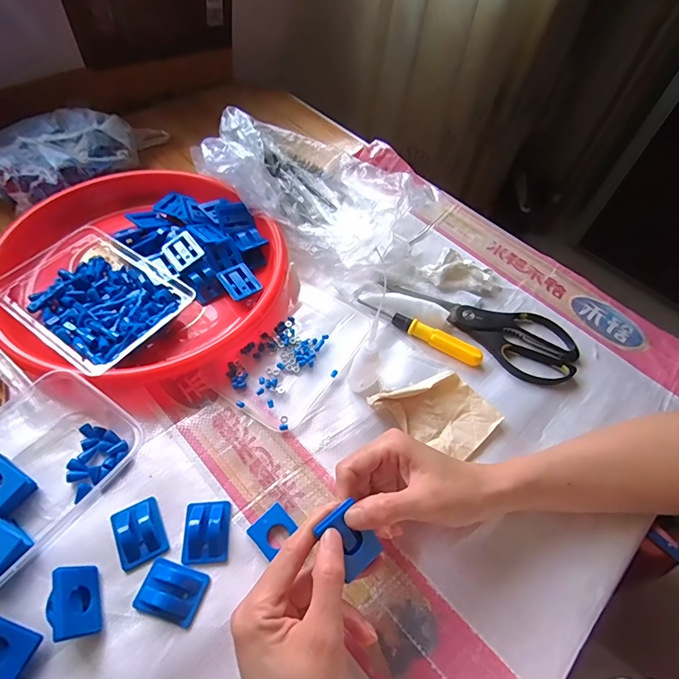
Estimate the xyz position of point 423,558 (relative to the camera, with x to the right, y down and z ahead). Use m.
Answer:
(0.066, 0.172, 0.326)

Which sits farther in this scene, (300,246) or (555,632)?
(300,246)

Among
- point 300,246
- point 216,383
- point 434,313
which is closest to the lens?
point 216,383

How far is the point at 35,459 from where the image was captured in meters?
0.350

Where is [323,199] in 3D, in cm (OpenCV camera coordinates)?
(-2.2, -18.5, 54.6)

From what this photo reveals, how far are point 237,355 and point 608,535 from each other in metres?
0.362

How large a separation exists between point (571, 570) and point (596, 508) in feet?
0.174

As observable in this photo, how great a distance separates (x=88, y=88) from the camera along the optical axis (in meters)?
0.625

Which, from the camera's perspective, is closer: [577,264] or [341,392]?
[341,392]

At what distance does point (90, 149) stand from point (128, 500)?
45.1 cm

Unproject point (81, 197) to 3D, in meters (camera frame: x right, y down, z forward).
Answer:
(-0.303, -0.167, 0.486)

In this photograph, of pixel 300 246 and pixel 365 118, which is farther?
pixel 365 118

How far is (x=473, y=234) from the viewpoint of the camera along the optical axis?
0.558 m

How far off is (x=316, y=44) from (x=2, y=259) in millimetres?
840

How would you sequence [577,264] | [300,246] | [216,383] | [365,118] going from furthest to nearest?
[577,264]
[365,118]
[300,246]
[216,383]

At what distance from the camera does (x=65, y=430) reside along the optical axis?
368 millimetres

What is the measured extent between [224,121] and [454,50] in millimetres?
832

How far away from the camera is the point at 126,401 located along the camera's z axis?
38.2cm

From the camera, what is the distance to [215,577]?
0.311 meters

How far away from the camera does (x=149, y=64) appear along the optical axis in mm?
657

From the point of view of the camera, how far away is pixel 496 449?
381 mm

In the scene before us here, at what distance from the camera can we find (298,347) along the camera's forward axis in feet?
1.392

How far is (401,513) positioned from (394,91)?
3.441 feet
